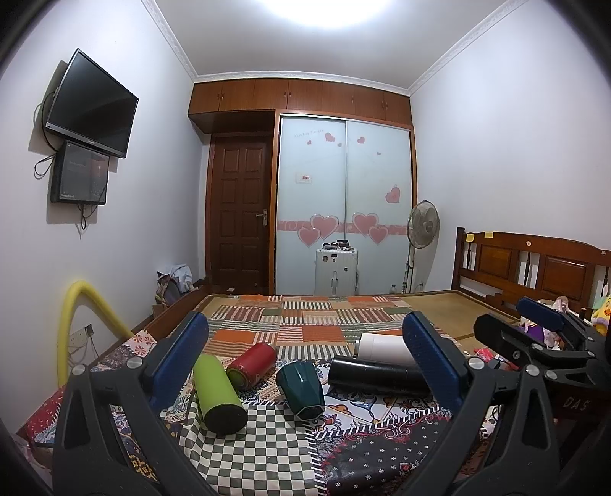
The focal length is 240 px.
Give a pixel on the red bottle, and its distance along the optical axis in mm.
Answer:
(252,364), 382 mm

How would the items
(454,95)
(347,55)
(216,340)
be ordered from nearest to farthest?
(216,340) → (454,95) → (347,55)

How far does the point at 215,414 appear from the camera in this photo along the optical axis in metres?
0.239

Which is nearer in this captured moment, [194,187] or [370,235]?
[370,235]

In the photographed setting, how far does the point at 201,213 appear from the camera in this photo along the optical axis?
2.800 metres

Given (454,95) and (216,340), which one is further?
(454,95)

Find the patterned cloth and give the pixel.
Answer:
[267,450]

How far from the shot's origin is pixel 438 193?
1.948 meters

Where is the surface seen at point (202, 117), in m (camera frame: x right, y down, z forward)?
(-1.175, -1.457, 2.200)

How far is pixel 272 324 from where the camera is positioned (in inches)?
43.00

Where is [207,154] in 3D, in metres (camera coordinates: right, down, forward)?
(-1.293, -1.202, 2.734)

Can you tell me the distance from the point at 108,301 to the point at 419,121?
10.582 ft

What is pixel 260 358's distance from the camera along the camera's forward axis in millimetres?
407

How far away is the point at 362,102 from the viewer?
87.01 inches

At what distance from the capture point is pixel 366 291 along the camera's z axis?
2416 mm

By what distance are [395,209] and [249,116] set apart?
190.9 cm

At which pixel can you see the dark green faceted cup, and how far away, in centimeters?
(302, 389), 30.4 centimeters

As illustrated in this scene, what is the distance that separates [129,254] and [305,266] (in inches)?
64.39

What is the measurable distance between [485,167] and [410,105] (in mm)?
1483

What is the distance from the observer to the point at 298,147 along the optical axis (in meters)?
2.263
